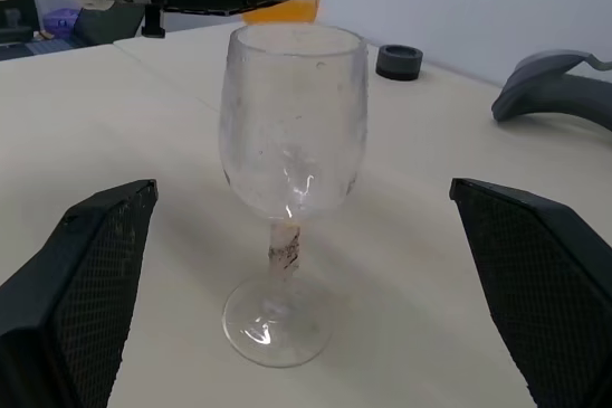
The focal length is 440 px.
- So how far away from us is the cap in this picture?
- 630 mm
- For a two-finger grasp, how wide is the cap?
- 61 mm
